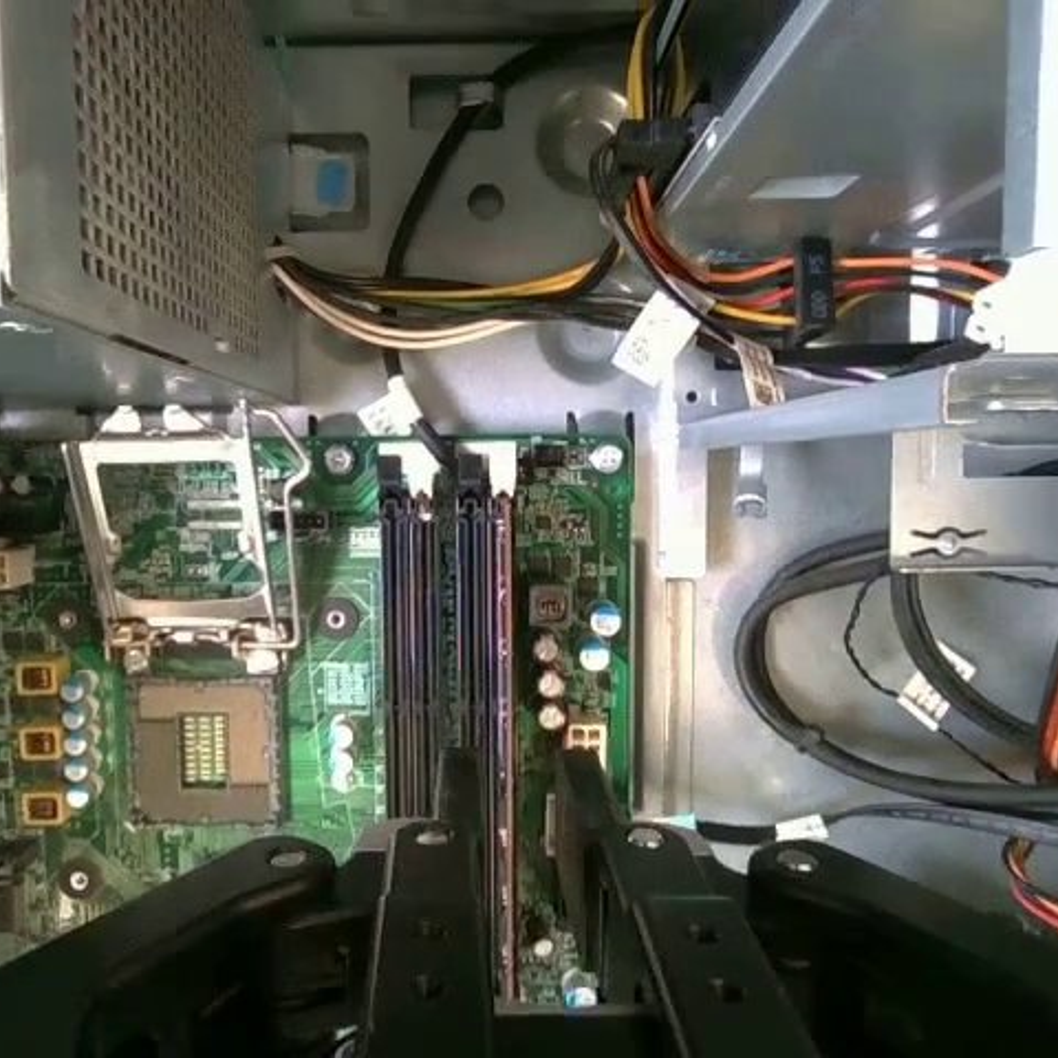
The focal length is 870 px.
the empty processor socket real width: 0.039 meters
